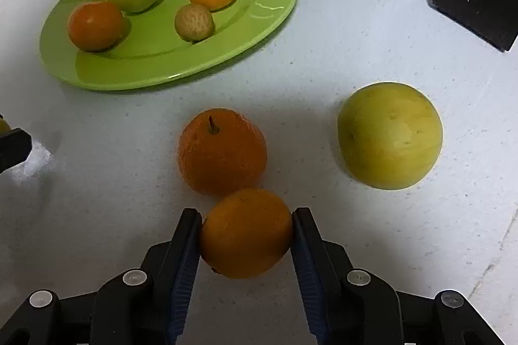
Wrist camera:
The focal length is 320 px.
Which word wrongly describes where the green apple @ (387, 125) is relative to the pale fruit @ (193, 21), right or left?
left
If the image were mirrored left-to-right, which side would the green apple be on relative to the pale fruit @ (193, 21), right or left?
left
